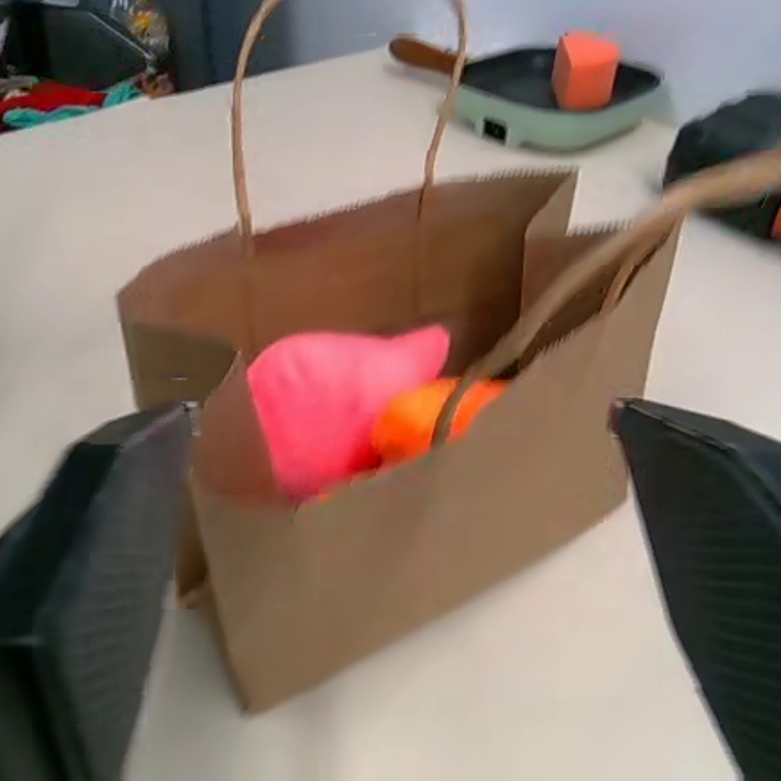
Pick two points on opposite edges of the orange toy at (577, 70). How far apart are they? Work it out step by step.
Actual size ≈ 6.3 cm
Edges: (554, 66), (613, 78)
Size in pixels = sqrt((613 - 554)^2 + (78 - 66)^2) = 60 px
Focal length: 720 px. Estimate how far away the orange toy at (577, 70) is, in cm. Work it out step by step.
Distance from the camera = focal length * actual size / size in pixels = 720 * 6.3 / 60 = 75.6 cm
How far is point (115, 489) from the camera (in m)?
0.071
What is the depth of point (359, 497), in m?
0.213
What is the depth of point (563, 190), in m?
0.314
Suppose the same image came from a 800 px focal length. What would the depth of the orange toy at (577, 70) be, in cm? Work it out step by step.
Distance from the camera = focal length * actual size / size in pixels = 800 * 6.3 / 60 = 84.0 cm
